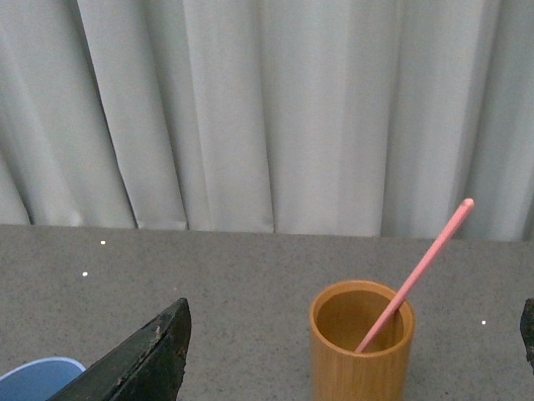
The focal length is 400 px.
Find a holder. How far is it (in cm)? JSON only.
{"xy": [362, 375], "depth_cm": 28.4}
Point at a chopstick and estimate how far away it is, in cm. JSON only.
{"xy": [422, 269], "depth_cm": 30.2}
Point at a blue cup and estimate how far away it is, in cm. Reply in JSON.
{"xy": [31, 386], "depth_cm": 28.4}
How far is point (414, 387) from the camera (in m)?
0.395
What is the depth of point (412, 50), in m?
0.517
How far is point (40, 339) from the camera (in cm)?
45.1
